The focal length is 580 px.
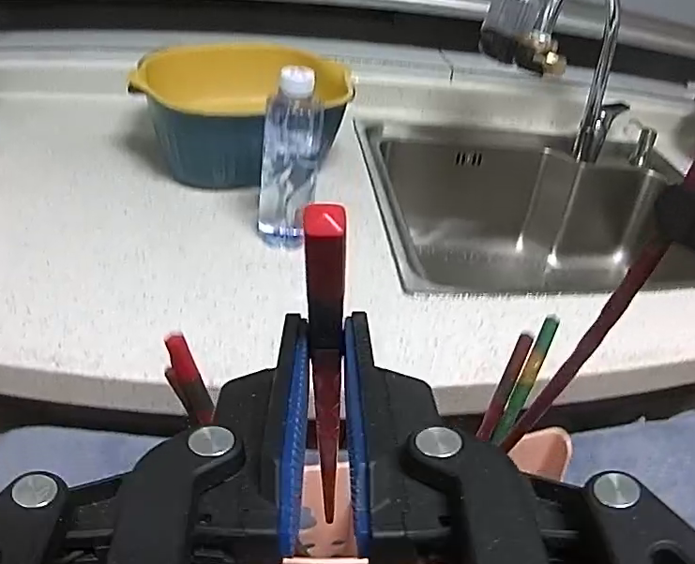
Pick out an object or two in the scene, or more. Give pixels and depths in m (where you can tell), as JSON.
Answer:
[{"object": "water bottle", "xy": [290, 153]}, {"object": "red chopstick", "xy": [324, 282]}, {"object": "yellow-and-teal basin", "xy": [229, 114], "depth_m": 0.569}, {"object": "blue mat", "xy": [681, 470], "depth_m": 0.449}, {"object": "sink", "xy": [521, 216], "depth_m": 0.974}]

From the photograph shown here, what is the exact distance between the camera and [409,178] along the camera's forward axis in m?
0.899

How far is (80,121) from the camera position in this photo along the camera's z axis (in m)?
0.757

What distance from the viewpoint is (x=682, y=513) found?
41.1cm

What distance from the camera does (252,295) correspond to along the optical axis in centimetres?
51.9

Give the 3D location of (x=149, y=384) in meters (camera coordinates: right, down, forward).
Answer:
(-0.151, 0.083, 0.426)

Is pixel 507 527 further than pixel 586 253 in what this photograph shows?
No

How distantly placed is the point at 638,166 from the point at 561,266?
0.738ft

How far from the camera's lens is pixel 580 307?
1.828ft

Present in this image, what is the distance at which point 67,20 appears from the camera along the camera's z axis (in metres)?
0.825

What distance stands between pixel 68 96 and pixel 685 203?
905 millimetres

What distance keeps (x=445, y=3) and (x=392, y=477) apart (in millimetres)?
917

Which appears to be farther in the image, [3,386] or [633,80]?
[633,80]

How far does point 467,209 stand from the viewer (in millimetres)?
949

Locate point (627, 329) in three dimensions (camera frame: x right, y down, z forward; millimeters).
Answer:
(283, 57, 538)

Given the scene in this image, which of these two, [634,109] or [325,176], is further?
[634,109]

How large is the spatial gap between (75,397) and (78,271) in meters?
0.136

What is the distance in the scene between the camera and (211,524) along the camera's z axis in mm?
70
